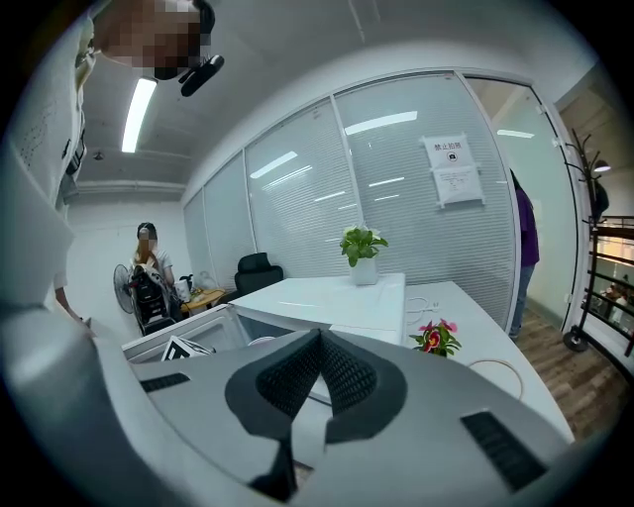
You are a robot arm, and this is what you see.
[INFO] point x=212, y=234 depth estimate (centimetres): 203
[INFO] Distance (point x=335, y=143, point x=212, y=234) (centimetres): 212
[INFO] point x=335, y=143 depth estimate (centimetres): 105
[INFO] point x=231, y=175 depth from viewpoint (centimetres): 167
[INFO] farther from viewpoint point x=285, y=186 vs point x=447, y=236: point x=285, y=186
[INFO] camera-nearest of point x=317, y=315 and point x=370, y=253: point x=317, y=315
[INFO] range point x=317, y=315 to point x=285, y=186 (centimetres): 133
